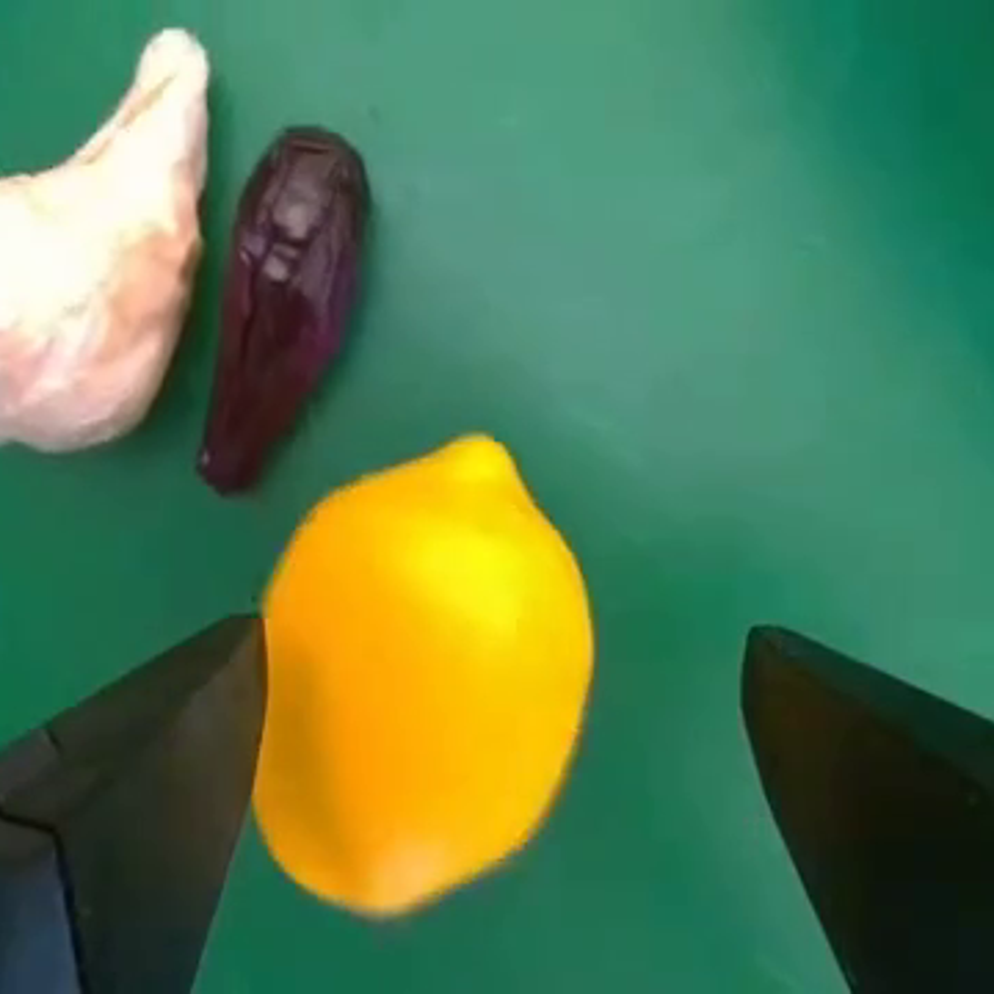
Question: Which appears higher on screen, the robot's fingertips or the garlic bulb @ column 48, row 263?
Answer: the garlic bulb @ column 48, row 263

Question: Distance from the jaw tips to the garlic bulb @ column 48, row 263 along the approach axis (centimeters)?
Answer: 2.8 cm

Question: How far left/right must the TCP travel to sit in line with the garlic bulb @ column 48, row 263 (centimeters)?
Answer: left: 6.3 cm

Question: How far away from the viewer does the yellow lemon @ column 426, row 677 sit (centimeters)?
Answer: 11.1 cm

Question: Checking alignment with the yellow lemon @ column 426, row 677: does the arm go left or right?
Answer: left

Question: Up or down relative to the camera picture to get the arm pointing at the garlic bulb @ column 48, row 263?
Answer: up

